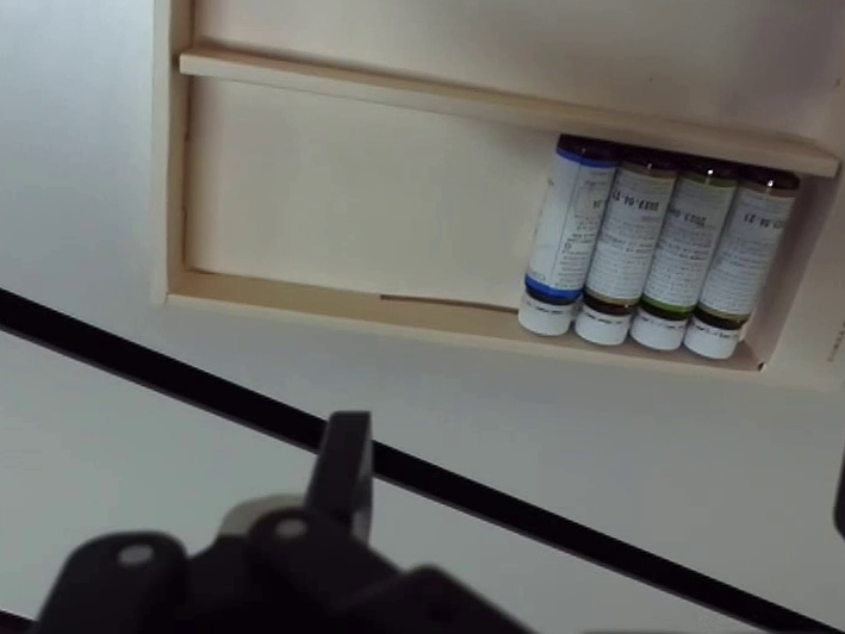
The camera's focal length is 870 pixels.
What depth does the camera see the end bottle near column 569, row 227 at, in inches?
13.1 inches
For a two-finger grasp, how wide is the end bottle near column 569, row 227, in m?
0.023 metres
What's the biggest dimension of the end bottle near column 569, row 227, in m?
0.080 metres
